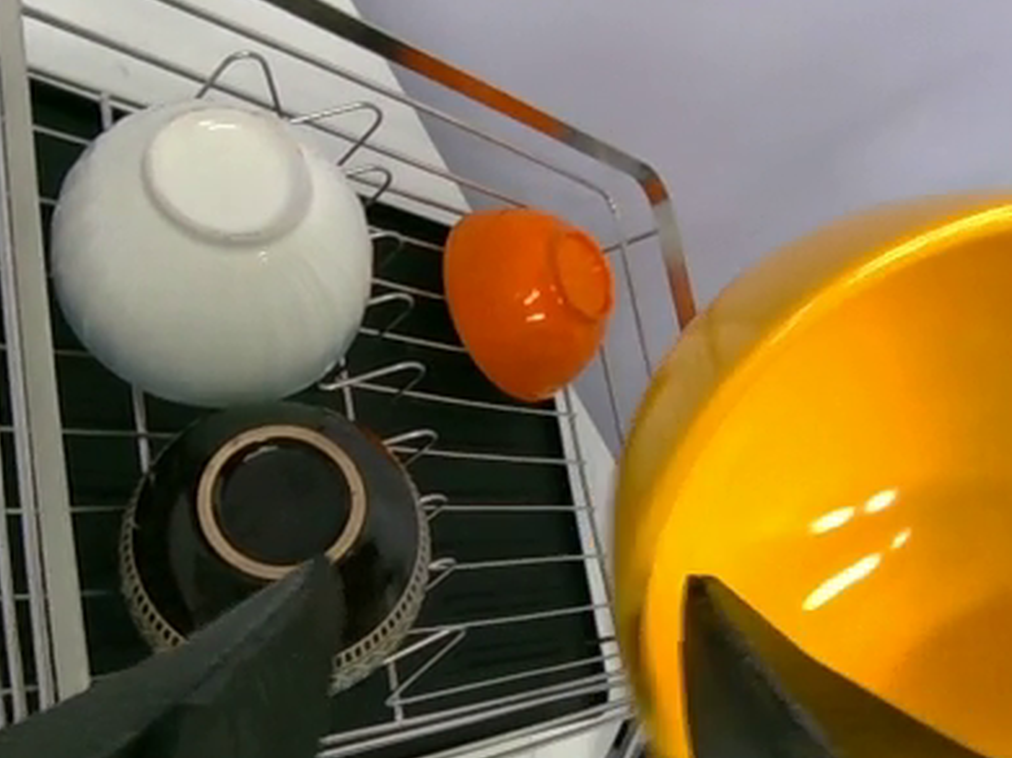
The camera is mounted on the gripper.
Q: How wide is the small orange bowl, for grasping purposes? Answer in m. Round it.
A: 0.11 m.
Q: How far from the camera would you say the small orange bowl is? Answer in m. Round it.
A: 0.55 m.
